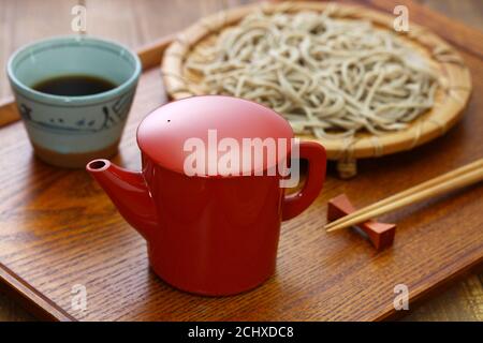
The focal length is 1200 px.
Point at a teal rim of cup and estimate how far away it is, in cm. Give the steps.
Pixel: (79, 98)
Opposite edges: (6, 68), (140, 73)
Apparent size = √((140 − 6)² + (73 − 68)²) = 134 px
True size ≈ 8.2 cm
Depth = focal length × true size ÷ apparent size = 1200 × 8.2 ÷ 134 = 73.4 cm
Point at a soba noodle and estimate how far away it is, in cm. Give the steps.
Pixel: (318, 72)
Opposite edges: (195, 50), (434, 91)
Apparent size = √((434 − 195)² + (91 − 50)²) = 242 px
True size ≈ 16.7 cm
Depth = focal length × true size ÷ apparent size = 1200 × 16.7 ÷ 242 = 82.8 cm
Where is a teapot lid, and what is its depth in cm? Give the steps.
Pixel: (211, 132)
Opposite edges: (137, 133), (292, 136)
Apparent size = √((292 − 137)² + (136 − 133)²) = 155 px
True size ≈ 8.2 cm
Depth = focal length × true size ÷ apparent size = 1200 × 8.2 ÷ 155 = 63.5 cm
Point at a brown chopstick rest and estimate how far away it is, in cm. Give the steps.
Pixel: (368, 227)
Opposite edges: (328, 200), (392, 241)
Apparent size = √((392 − 328)² + (241 − 200)²) = 76 px
True size ≈ 4.4 cm
Depth = focal length × true size ÷ apparent size = 1200 × 4.4 ÷ 76 = 69.5 cm
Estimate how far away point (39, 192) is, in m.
0.74
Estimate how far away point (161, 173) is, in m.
0.63
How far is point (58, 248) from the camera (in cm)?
69.5
